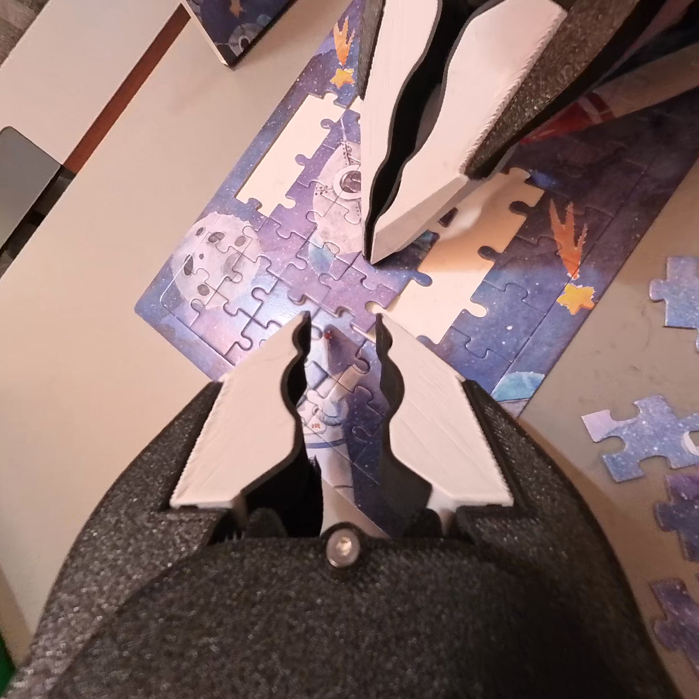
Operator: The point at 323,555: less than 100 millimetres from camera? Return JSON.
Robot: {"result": true}
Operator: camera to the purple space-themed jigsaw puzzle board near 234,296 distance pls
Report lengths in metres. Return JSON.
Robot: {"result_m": 0.183}
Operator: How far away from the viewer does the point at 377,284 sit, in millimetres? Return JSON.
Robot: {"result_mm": 164}
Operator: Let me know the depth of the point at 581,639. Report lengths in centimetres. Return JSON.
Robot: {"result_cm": 4.3}
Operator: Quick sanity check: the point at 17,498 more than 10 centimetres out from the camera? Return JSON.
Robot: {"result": true}
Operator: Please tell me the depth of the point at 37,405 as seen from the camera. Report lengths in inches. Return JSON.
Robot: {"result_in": 8.0}
